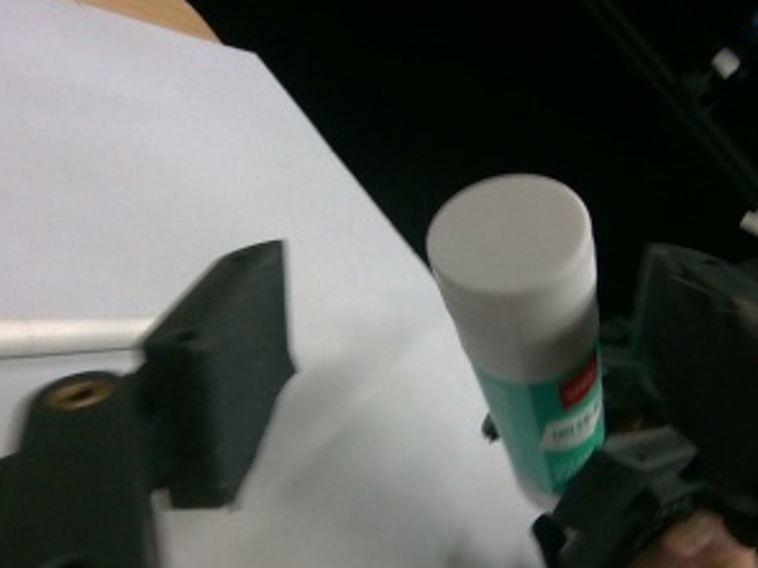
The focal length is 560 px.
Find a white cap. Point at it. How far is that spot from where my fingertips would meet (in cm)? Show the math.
Where the fingertips would meet: at (459, 298), depth ≈ 11.4 cm
White cap: at (513, 228), depth ≈ 8.7 cm
Forward = object depth - fingertip depth = 8.7 - 11.4 = -2.7 cm
Right of the fingertips ≈ 0.6 cm
Down from the fingertips ≈ -1.3 cm
Straight-line distance = sqrt(forward^2 + right^2 + down^2) = sqrt((-2.7)^2 + 0.6^2 + (-1.3)^2) = 3.1 cm
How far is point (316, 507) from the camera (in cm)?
24.8
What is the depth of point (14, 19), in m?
0.301
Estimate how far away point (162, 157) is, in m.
0.325
